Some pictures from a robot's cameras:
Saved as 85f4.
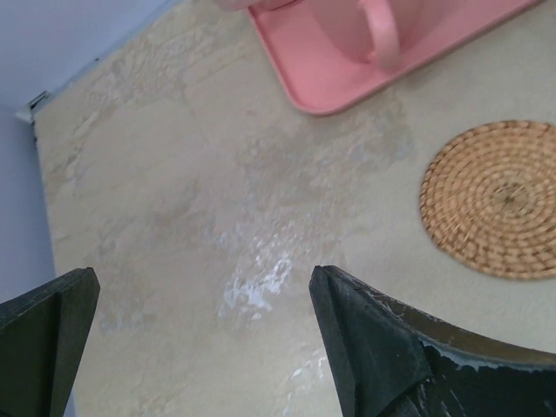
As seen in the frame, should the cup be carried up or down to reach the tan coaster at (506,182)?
Down

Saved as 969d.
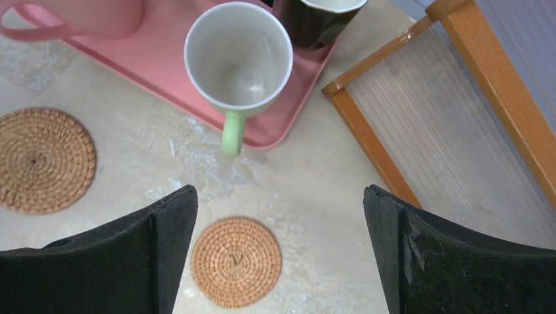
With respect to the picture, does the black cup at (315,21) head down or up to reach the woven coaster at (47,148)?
Down

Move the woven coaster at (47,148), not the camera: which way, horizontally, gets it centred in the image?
Right

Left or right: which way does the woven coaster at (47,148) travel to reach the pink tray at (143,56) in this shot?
Right

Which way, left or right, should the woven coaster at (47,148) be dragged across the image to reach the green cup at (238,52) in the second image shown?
Right

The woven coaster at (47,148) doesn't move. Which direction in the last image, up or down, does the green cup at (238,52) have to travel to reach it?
Down

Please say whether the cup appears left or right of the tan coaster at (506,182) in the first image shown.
Left

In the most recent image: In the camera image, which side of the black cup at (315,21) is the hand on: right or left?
Left

